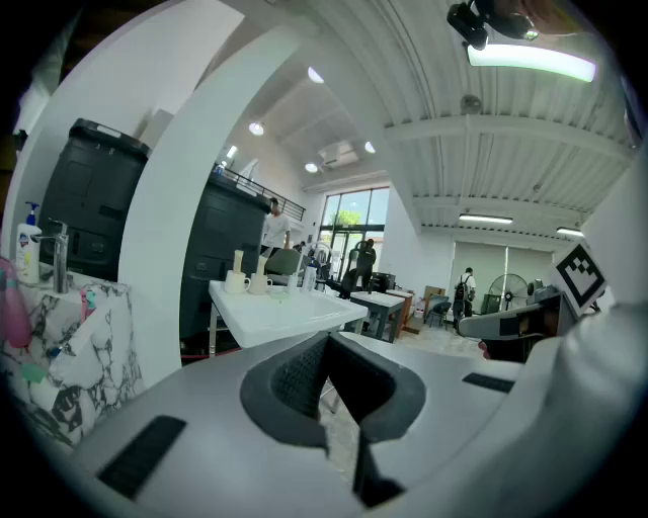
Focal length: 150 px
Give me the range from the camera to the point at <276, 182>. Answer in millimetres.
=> 6106 mm.
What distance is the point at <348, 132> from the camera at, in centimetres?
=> 390.0 cm.
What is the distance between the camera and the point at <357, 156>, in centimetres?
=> 497.7 cm.
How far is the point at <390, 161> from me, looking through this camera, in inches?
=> 77.5 in.
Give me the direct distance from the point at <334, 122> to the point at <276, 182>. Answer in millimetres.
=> 3500 mm.
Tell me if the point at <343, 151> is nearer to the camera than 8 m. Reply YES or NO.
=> YES.
